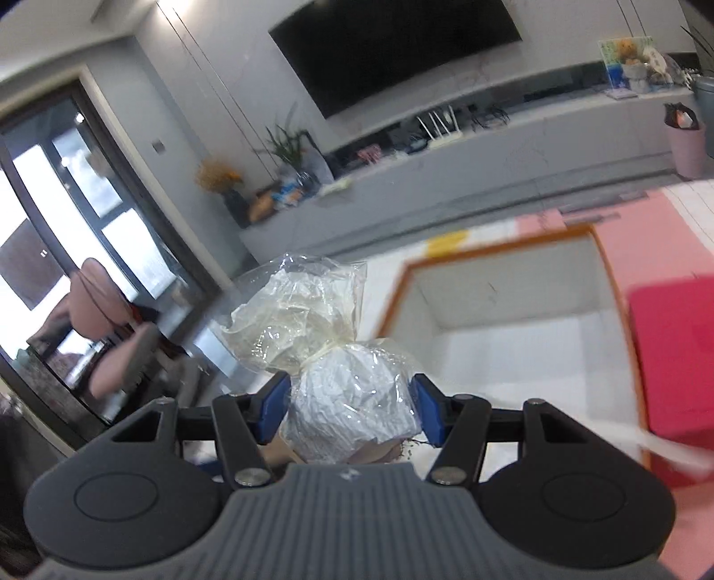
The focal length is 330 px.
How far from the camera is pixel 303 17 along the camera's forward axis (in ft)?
4.261

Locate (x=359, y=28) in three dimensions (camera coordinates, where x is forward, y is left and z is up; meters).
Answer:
(1.292, -0.021, 1.376)

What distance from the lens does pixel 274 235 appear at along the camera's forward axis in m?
2.266

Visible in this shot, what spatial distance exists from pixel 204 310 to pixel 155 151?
1285 mm

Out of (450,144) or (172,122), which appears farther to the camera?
(172,122)

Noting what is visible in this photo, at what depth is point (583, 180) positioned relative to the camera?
1209 mm

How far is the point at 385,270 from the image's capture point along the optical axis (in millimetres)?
624

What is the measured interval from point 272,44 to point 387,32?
72.4cm

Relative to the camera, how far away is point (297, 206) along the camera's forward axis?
2.039 meters

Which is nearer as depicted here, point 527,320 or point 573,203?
point 527,320

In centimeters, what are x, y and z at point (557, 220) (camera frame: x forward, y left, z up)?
(45.2, -32.1, 12.5)

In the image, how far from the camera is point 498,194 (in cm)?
150.1

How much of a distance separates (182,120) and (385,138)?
1617 mm

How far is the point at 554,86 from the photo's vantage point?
125.2 cm

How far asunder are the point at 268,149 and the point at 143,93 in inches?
47.17

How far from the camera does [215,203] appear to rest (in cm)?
238.8

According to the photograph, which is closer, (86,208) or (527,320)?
(527,320)

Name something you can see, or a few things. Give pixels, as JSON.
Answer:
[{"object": "clear plastic bag", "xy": [313, 312]}, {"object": "red block", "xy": [670, 348]}, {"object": "chair", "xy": [107, 339]}]
